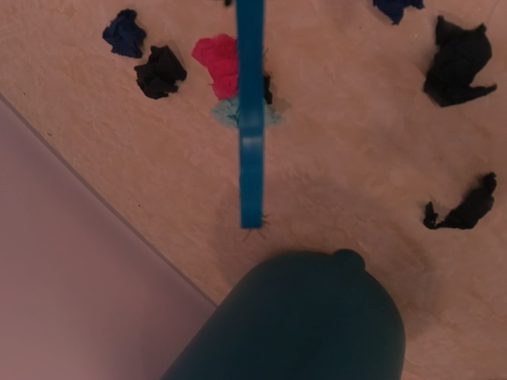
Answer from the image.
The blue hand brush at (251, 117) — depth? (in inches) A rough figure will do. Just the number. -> 5
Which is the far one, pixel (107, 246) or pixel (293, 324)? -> pixel (107, 246)
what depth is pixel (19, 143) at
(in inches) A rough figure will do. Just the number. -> 23
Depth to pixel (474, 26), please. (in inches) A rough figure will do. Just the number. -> 10
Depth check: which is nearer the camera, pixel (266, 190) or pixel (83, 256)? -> pixel (266, 190)
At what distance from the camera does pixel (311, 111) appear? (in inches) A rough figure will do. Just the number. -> 14
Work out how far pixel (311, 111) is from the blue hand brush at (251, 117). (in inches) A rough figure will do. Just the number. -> 9
